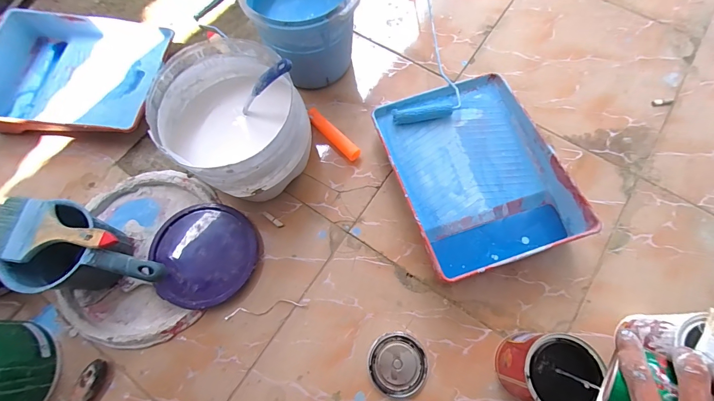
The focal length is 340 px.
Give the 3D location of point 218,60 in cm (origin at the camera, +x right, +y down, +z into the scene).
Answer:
(-24.6, -24.9, 60.8)

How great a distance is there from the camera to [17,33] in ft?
2.493

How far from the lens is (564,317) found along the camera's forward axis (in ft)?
1.898

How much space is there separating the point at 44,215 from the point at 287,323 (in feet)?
1.362

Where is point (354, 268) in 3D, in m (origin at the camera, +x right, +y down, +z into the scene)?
(-0.005, 0.124, 0.624)

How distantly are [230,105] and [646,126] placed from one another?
83.8 cm

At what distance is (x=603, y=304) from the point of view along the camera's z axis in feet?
1.916

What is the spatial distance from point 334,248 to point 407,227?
14.0cm

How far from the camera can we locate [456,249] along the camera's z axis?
2.023 feet

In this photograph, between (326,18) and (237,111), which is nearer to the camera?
(326,18)

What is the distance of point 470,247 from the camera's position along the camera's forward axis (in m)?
0.617

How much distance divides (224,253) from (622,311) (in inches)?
27.32

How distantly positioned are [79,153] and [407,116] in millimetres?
692

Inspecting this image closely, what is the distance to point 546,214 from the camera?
634 mm

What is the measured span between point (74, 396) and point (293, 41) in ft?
2.239

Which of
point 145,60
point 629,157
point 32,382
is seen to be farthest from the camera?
point 145,60

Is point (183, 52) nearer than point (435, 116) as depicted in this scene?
Yes

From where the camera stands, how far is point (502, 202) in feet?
2.070

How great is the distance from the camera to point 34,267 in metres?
0.531

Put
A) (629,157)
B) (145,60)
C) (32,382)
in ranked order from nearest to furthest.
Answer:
(32,382) < (629,157) < (145,60)

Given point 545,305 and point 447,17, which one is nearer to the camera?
point 545,305

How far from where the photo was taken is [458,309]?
1.942ft

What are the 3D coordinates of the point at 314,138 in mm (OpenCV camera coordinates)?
(-88, -129, 714)
